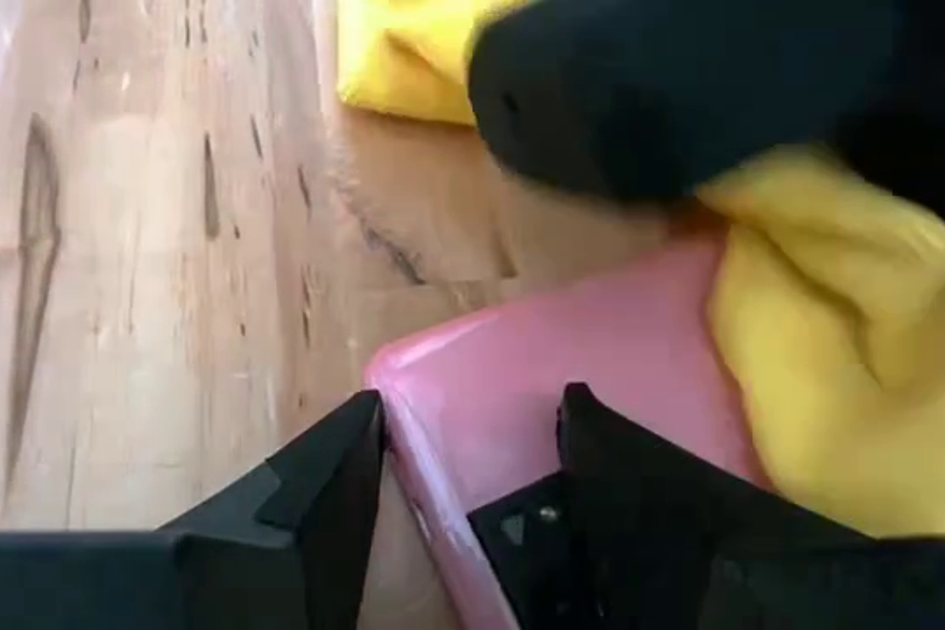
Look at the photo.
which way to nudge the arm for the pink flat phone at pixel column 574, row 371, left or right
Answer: right
